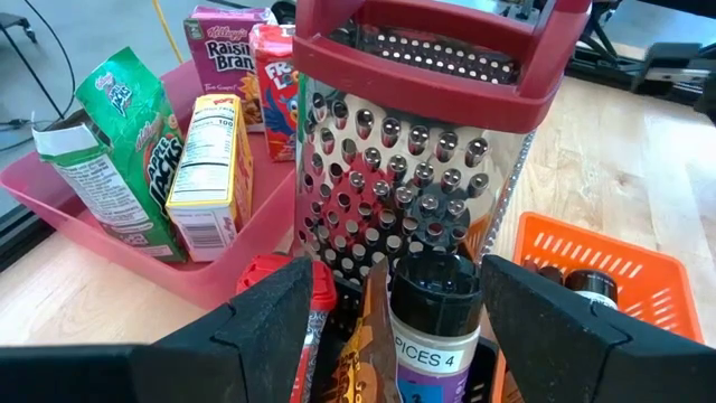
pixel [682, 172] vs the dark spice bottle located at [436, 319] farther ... Pixel [682, 172].
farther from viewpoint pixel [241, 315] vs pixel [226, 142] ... Pixel [226, 142].
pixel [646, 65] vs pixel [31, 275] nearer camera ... Pixel [31, 275].
